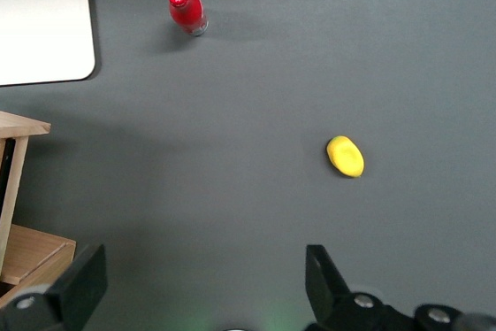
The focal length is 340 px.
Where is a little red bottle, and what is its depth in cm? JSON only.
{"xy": [185, 4], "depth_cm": 47.8}
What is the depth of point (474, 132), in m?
0.664
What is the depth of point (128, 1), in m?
0.649
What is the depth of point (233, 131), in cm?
67.3
